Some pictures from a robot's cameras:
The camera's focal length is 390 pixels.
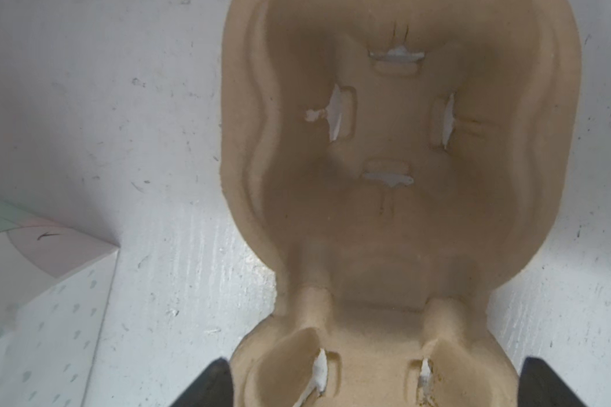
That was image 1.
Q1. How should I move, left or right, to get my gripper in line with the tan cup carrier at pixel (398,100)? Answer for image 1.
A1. right

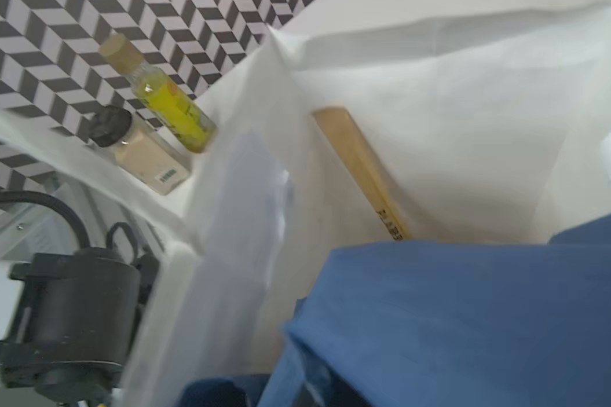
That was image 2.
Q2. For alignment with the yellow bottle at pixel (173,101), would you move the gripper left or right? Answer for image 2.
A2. left

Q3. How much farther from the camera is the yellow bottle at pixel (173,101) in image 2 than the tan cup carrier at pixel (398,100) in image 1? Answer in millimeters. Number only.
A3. 272

